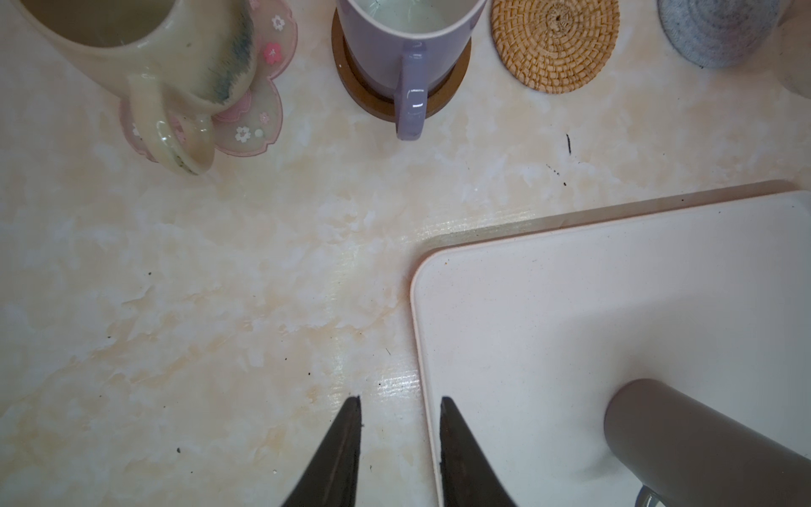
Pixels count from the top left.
Are my finger tips less than 230 mm off from the lavender cup @ [406, 37]?
(a) Yes (b) No
Answer:
(a) Yes
What move do the gripper fingers need, in their own frame, to reach the pink flower coaster @ [249, 124]?
(a) right: 116 mm, down: 69 mm and forward: 183 mm (b) left: 116 mm, up: 69 mm and forward: 183 mm (c) left: 116 mm, down: 69 mm and forward: 183 mm (d) right: 116 mm, up: 69 mm and forward: 183 mm
Answer:
(b) left: 116 mm, up: 69 mm and forward: 183 mm
Move the jaws to point at the beige-olive cup @ [170, 53]: how far each way?
(a) left: 113 mm and down: 106 mm (b) right: 113 mm and down: 106 mm (c) right: 113 mm and up: 106 mm (d) left: 113 mm and up: 106 mm
Answer:
(d) left: 113 mm and up: 106 mm
What two moves in the plane perpendicular to the gripper's axis would put the TCP in line with the brown coaster @ [556, 37]?
(a) left: 133 mm and down: 128 mm (b) right: 133 mm and down: 128 mm (c) left: 133 mm and up: 128 mm (d) right: 133 mm and up: 128 mm
Answer:
(d) right: 133 mm and up: 128 mm
How far does the brown coaster @ [556, 37] lie from the point of view of this shot?
(a) 234 mm (b) 61 mm (c) 120 mm (d) 31 mm
Answer:
(a) 234 mm
